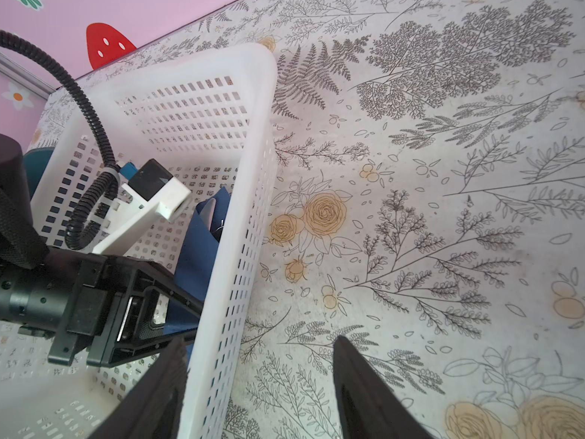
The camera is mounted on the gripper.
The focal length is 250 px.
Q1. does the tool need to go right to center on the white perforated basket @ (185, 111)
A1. No.

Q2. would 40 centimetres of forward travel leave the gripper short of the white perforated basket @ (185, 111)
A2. No.

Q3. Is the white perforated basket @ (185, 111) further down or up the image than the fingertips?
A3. Up.

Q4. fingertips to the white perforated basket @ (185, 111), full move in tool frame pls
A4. 7.4 centimetres left; 5.5 centimetres up; 21.7 centimetres forward.

